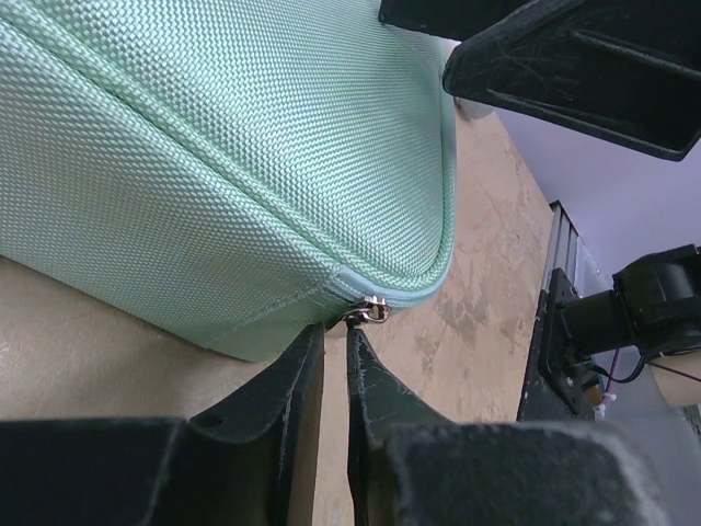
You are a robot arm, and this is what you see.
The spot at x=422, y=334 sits 0.30 meters from the camera.
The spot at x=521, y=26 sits 0.12 meters from the camera.
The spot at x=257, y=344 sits 0.17 meters from the camera.
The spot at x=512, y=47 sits 0.12 meters from the camera.
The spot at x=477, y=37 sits 0.12 meters from the camera.
